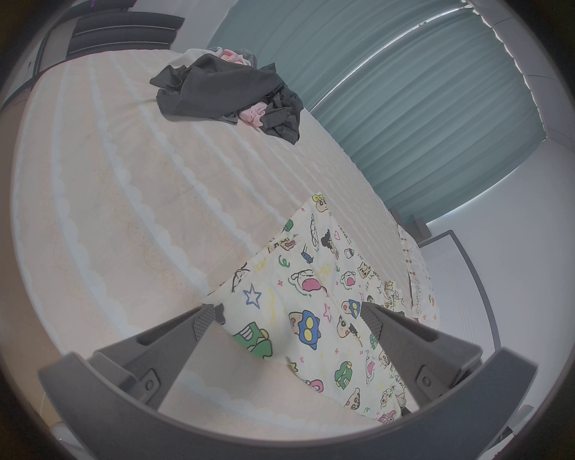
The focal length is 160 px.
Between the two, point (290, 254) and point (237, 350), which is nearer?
point (237, 350)

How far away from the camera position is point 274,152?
352mm

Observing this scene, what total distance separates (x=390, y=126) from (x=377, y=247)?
1.229m

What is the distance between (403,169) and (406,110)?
54.5 cm

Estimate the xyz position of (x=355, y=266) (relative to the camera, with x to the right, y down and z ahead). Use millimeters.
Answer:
(164, 85, 347)

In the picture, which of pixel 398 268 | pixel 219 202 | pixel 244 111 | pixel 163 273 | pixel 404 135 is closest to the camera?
pixel 163 273

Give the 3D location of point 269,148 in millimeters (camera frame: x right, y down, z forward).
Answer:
(-39, -196, 348)

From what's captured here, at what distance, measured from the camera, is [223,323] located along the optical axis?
0.122 meters

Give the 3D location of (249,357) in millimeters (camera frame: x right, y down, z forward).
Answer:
(-37, 127, 127)

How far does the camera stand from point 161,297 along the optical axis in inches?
4.25

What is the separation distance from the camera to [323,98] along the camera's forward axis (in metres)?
1.101

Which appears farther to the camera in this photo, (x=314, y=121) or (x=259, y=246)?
(x=314, y=121)

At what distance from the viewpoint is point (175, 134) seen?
188 mm

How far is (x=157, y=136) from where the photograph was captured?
0.166 m

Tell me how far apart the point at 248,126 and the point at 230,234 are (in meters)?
0.297

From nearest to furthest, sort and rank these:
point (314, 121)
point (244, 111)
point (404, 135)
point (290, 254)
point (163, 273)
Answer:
point (163, 273) → point (290, 254) → point (244, 111) → point (314, 121) → point (404, 135)

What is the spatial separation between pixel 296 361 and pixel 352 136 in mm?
1585

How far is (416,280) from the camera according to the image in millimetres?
666

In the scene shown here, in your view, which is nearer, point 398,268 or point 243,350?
point 243,350

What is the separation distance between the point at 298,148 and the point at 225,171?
0.324 meters

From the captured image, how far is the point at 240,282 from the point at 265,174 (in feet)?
0.690

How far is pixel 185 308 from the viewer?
11.8 cm

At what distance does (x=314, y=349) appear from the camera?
0.161 meters
